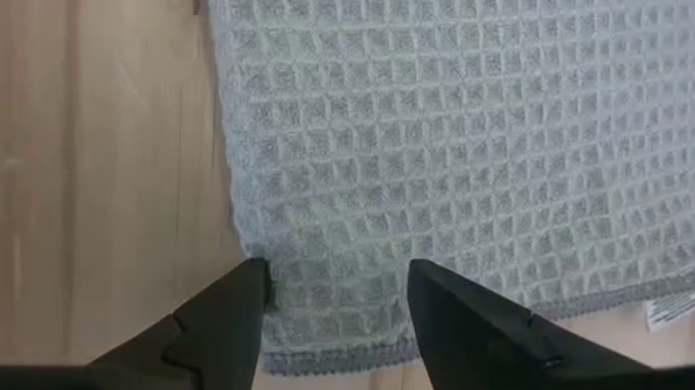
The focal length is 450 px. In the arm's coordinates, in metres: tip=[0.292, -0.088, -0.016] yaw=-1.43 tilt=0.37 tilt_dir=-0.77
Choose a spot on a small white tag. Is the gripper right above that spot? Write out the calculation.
Small white tag: pixel (677, 308)
Where the gripper would land: (336, 274)
Offset right in the image ≈ 0.123 m
Offset up in the image ≈ -0.023 m
Image right, in the arm's axes = (cos(yaw), sin(yaw)) = (cos(-1.43), sin(-1.43)) = (0.140, -0.990)
Image up, in the arm's axes = (-sin(yaw), cos(yaw)) = (0.990, 0.140)
Move = offset right × image right + offset up × image up = 0.123 × (0.140, -0.990) + (-0.023) × (0.990, 0.140) = (-0.006, -0.125) m
Goal = tip + move = (0.292, -0.088) + (-0.006, -0.125) = (0.286, -0.213) m
Distance to move = √((-0.006)² + (-0.125)²) = 0.125 m
Lined up (within 0.02 m)? 0.125 ≥ 0.02, so no
